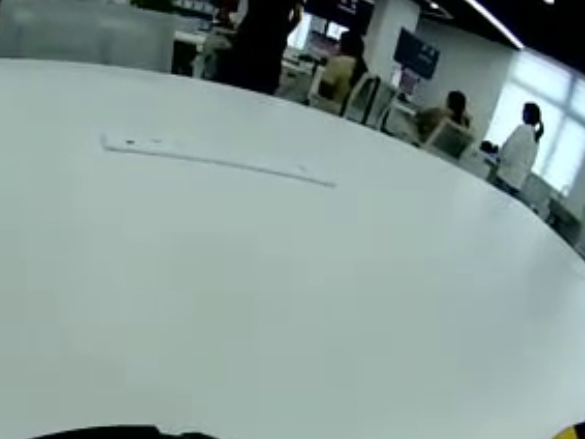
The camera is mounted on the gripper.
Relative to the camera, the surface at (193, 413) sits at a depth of 182mm.
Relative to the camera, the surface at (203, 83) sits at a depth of 966mm.
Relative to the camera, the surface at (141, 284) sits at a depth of 249mm.
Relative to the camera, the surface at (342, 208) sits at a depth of 516mm.
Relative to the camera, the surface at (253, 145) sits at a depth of 614mm.
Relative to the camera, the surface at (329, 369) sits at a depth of 251mm.
